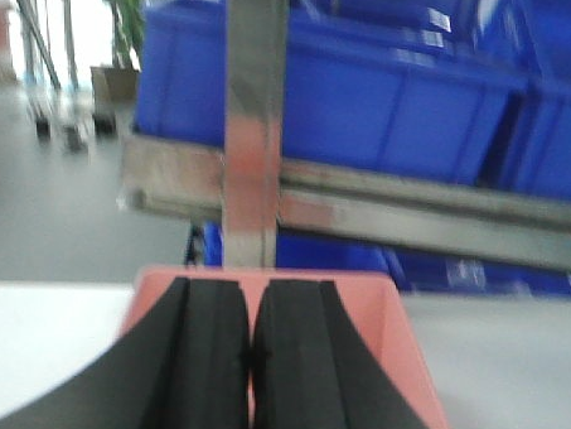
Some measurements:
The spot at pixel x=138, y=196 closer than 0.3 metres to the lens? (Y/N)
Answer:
N.
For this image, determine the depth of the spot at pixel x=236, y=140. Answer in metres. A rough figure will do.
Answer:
Its depth is about 0.65 metres.
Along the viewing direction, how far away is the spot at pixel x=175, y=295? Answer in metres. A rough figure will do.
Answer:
The depth is 0.11 metres.
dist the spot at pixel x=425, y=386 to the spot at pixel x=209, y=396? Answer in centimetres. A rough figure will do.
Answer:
Roughly 43 centimetres.
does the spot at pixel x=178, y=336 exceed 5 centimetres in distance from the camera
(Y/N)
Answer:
Y.
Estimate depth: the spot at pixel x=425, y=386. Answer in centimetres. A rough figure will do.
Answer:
Maybe 49 centimetres.
